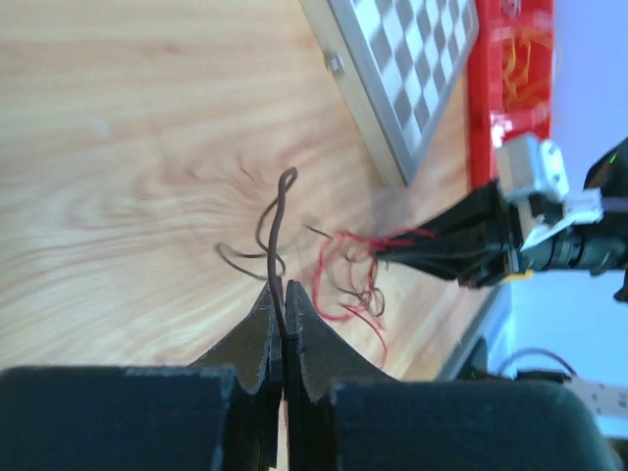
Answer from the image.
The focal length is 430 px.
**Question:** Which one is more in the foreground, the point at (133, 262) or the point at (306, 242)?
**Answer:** the point at (133, 262)

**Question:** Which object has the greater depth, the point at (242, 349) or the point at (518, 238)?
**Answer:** the point at (518, 238)

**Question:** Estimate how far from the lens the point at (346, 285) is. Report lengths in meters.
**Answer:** around 0.394 m

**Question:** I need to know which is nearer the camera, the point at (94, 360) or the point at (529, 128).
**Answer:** the point at (94, 360)

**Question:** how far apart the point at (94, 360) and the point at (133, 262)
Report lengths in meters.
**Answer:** around 0.053 m

